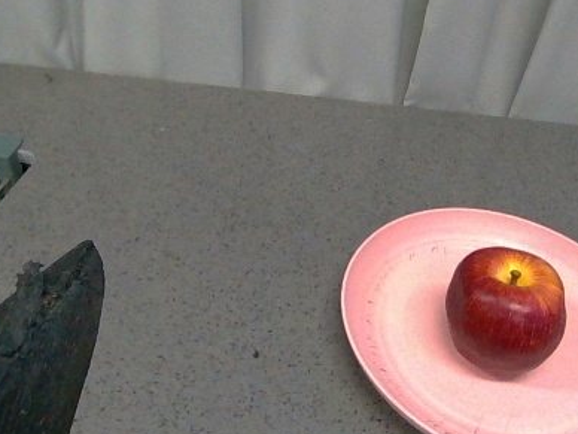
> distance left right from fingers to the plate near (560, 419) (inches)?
right by 6.5
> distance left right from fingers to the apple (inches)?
right by 4.9
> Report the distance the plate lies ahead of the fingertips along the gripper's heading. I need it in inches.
6.4
